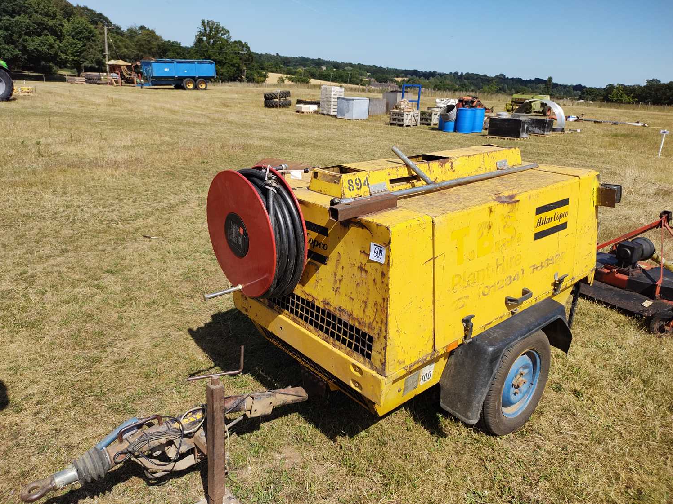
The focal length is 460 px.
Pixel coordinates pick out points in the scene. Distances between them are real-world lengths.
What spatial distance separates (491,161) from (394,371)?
7.33 ft

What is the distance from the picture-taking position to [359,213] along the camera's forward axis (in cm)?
271

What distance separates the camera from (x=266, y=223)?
109 inches

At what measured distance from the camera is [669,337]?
502 centimetres

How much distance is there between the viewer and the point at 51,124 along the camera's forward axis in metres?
16.6

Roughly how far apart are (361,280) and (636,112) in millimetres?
50298

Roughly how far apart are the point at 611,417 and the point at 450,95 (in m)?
44.6

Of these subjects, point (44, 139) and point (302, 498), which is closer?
point (302, 498)

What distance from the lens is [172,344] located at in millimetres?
4699

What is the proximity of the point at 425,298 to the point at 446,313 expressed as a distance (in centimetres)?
25

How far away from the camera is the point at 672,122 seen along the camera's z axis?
32.9m

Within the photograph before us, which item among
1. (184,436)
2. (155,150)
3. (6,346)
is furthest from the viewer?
(155,150)

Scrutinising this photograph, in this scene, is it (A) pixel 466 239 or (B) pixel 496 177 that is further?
(B) pixel 496 177

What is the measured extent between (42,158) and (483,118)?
1837 cm

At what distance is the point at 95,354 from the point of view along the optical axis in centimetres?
448

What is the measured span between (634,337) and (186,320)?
490 cm

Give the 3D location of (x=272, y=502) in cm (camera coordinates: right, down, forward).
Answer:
(-42, 164, 302)

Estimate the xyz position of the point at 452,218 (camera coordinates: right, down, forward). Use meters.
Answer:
(0.72, -0.21, 2.86)

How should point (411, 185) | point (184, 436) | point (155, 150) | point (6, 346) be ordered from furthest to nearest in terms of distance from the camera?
1. point (155, 150)
2. point (6, 346)
3. point (411, 185)
4. point (184, 436)

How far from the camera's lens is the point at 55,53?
47781 mm

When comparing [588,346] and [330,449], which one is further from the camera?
[588,346]

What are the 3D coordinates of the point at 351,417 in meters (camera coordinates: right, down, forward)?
(0.12, 1.34, 3.75)

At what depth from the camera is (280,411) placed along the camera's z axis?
12.5ft
